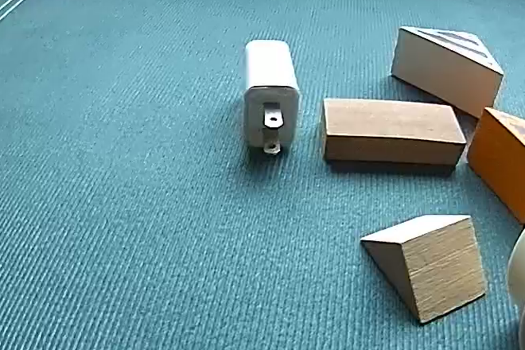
If a tape measure were stretched from the brown wooden block at (363,130) to the pale wooden block at (451,65), which way would it unroll in the image, right or left?
right
If someone said the white charger plug is to the right of the pale wooden block at (451,65) in this photo, would they be right?
no
To increase the gap between the white charger plug and the brown wooden block at (363,130) by moving only the white charger plug, do I sweep it left or right in the image?
left
